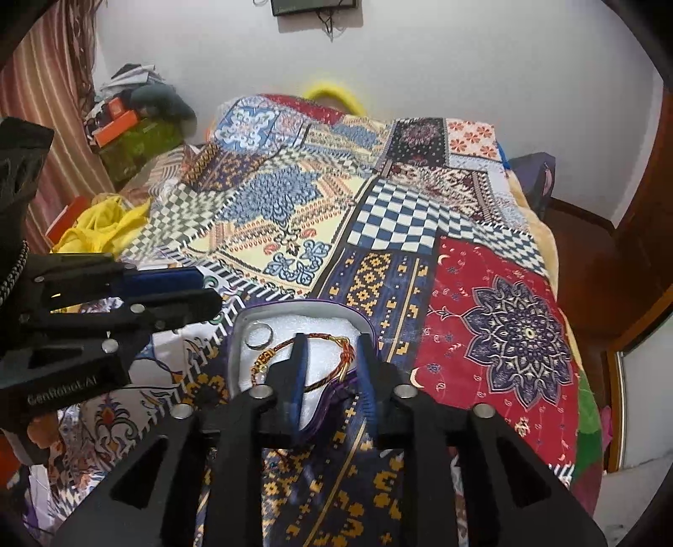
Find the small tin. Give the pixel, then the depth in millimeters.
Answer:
[366, 326], 162 millimeters

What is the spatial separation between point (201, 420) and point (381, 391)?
2.32 inches

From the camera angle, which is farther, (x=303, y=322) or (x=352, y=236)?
(x=352, y=236)

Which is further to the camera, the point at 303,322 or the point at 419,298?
the point at 419,298

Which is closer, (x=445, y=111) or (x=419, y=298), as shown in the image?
(x=419, y=298)

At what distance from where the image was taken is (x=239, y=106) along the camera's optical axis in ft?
1.659

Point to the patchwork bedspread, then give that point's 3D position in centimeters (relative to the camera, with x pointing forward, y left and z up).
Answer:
(504, 336), at (15.9, -13.2, -4.4)

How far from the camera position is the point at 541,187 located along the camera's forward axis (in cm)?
84.6

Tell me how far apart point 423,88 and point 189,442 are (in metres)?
1.378

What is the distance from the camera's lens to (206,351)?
7.59 inches

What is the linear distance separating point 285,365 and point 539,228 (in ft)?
1.427

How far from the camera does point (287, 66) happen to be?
97.8 centimetres

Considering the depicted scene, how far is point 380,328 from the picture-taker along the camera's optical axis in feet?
0.620

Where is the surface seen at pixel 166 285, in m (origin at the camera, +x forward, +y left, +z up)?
(0.130, 0.093, -0.004)

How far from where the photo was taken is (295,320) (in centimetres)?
17.8

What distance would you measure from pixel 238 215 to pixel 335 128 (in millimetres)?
404

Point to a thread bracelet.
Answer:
(319, 341)

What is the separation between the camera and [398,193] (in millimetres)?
293

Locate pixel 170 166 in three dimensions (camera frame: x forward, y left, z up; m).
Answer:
(0.836, 0.632, 0.450)

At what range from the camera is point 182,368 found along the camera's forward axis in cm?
18.1
